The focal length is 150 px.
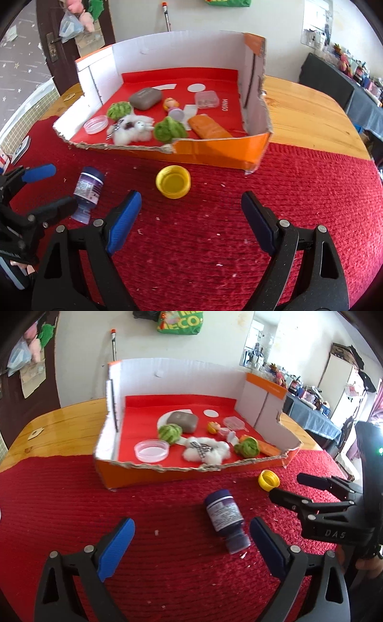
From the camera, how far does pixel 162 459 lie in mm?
175

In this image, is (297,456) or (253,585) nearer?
(253,585)

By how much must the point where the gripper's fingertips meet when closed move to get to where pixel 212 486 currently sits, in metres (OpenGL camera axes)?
(0.024, 0.024, -0.040)

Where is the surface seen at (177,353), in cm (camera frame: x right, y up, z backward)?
(-11.7, 100.2, -87.7)

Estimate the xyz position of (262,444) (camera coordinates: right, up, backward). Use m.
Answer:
(0.118, 0.055, -0.223)

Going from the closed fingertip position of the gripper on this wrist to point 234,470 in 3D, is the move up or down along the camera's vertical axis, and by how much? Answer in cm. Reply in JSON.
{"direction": "up", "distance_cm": 4.4}

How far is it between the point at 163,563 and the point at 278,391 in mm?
311

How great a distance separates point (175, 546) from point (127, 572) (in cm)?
4.9

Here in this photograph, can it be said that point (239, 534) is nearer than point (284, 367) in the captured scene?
Yes

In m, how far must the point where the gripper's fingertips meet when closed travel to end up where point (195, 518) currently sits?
0.01

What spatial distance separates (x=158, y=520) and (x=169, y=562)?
0.04 metres

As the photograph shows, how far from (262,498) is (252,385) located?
0.829 feet

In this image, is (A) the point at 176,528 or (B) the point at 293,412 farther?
(B) the point at 293,412

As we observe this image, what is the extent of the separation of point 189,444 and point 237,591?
6.99 inches

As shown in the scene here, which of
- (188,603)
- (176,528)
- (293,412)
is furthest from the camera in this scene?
(293,412)

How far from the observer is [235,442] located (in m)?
0.23

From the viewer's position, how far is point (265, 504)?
0.543ft

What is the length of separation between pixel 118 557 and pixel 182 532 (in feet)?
0.22

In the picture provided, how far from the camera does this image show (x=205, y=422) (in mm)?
264

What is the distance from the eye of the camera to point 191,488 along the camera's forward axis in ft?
0.54

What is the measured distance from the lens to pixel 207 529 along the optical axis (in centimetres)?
13.7

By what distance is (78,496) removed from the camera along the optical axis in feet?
0.43

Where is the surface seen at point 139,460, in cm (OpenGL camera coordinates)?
(-6.3, 2.0, -17.1)

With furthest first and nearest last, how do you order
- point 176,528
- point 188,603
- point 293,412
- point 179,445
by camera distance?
point 293,412 > point 179,445 > point 176,528 > point 188,603

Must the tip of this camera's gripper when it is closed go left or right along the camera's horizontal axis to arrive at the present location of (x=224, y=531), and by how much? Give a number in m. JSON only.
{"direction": "right", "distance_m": 0.028}

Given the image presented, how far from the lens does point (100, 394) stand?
98.8 cm

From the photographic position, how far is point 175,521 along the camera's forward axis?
137mm
